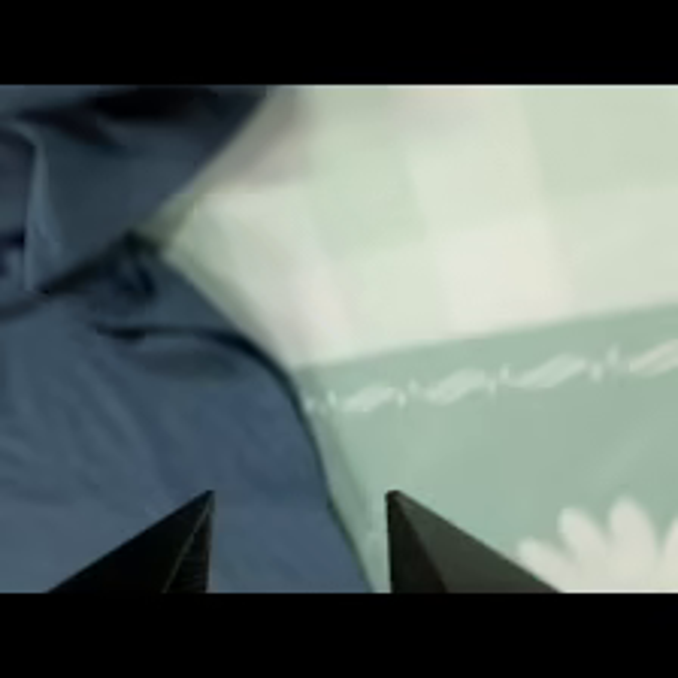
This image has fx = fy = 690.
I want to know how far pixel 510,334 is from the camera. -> Around 25.5 cm.
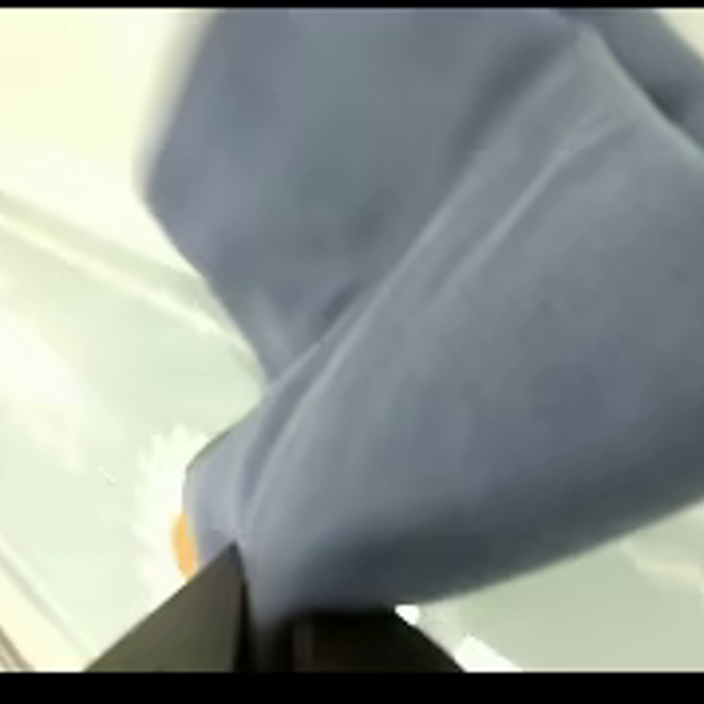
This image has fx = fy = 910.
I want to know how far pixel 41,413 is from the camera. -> Around 57.6 cm.
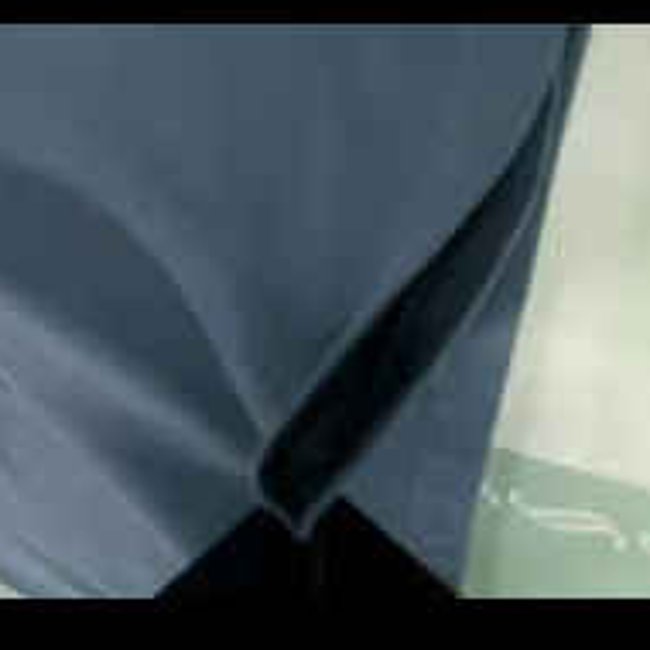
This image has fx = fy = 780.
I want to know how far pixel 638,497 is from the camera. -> Around 22.2 cm.
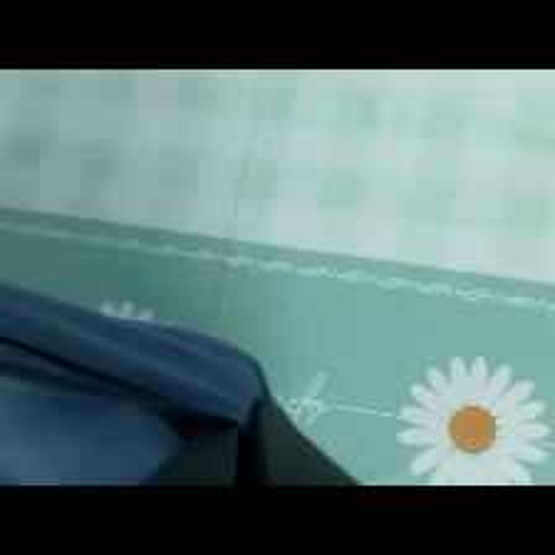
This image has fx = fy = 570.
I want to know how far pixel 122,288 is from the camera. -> Around 53.6 cm.
